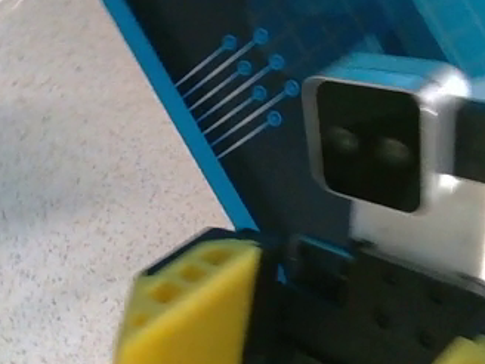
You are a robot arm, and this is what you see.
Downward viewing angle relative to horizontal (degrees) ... 27
